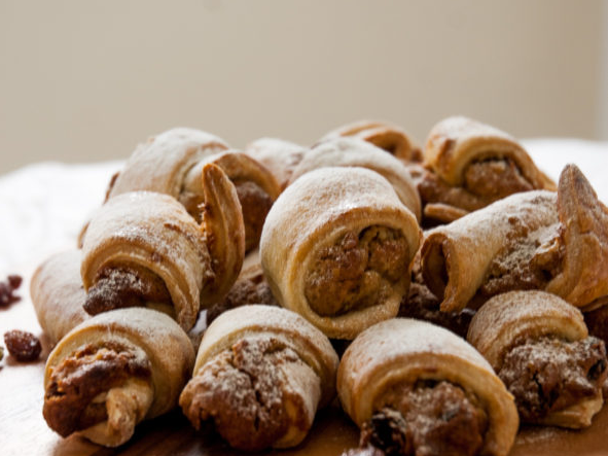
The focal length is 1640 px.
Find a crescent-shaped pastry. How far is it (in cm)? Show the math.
Location: (426, 396)
Edge pixels: (346, 352), (512, 443)
Apparent span = √((512 - 346)² + (443 - 352)²) = 189 px
Real span ≈ 3.6 cm
Distance from the camera = focal length × real span / apparent span = 1640 × 3.6 / 189 = 31.2 cm
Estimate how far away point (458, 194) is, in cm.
40.5
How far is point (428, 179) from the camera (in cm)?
40.9
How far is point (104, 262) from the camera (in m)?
0.35
